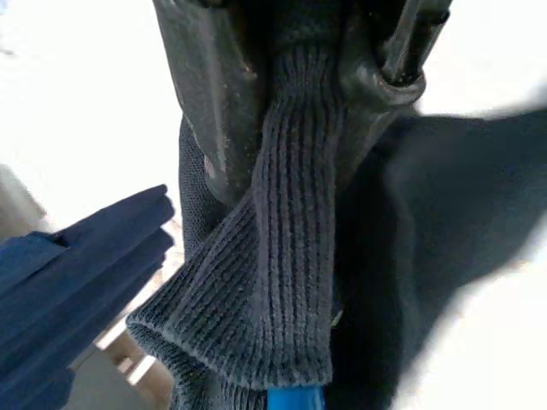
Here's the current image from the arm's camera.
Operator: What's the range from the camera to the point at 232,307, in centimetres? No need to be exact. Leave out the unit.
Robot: 6
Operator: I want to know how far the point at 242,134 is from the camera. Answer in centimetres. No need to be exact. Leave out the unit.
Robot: 6
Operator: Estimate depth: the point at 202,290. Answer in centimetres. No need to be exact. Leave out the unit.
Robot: 6
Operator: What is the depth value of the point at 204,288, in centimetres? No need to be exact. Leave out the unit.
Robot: 6
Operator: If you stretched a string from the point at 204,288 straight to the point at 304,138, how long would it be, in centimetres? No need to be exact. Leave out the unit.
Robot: 3
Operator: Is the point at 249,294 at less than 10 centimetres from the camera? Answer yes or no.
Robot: Yes.
